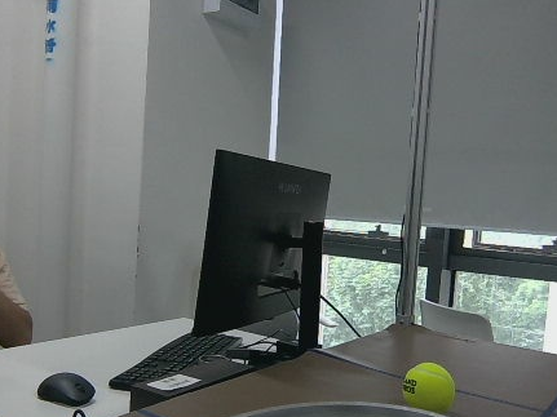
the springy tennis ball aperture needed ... 2.6in
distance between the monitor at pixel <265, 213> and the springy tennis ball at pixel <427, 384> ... 19.1in
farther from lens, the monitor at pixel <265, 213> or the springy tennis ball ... the monitor
